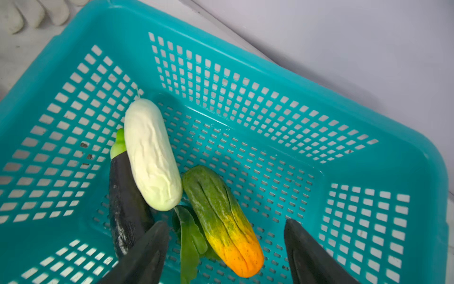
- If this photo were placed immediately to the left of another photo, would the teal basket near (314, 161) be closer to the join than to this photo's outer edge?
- Yes
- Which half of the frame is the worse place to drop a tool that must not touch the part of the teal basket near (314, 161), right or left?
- Right
